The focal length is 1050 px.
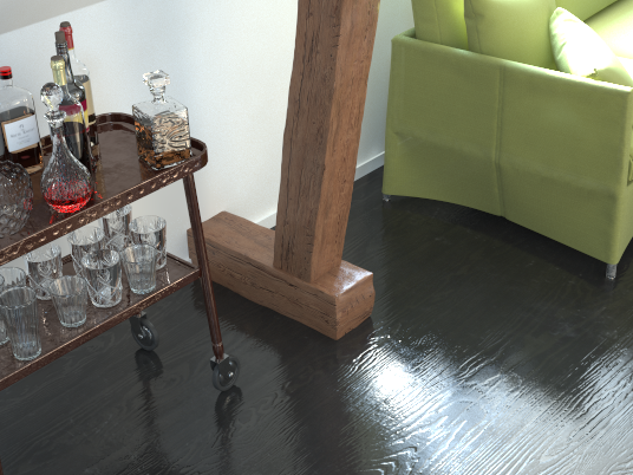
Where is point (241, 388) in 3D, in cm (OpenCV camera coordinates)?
(-21, 42, 287)

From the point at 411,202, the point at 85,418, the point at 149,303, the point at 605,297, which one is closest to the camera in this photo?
the point at 149,303

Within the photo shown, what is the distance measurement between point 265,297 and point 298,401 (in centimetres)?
47

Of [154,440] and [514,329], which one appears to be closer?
[154,440]

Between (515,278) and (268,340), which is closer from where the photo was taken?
(268,340)

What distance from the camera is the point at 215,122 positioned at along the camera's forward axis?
329 cm

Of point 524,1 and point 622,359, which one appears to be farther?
point 524,1

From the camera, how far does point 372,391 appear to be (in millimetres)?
2846

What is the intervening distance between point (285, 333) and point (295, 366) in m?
0.17

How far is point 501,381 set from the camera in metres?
2.88

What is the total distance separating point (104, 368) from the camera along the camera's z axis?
2.96 m

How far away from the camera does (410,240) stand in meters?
3.56

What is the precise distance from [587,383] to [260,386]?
0.89 meters

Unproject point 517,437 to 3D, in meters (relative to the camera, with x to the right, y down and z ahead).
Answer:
(0.51, 0.51, 2.67)

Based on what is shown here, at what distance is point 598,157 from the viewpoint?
3.20 meters

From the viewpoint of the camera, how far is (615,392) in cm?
283

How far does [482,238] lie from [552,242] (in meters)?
0.23

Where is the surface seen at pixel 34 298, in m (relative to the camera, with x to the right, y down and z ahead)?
(-0.62, 0.13, 2.26)

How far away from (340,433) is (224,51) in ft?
4.08

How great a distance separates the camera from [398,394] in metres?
2.84

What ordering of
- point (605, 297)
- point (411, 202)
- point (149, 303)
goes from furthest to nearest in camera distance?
1. point (411, 202)
2. point (605, 297)
3. point (149, 303)

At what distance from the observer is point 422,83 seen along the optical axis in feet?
11.5

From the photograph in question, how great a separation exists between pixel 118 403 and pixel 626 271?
1.64m
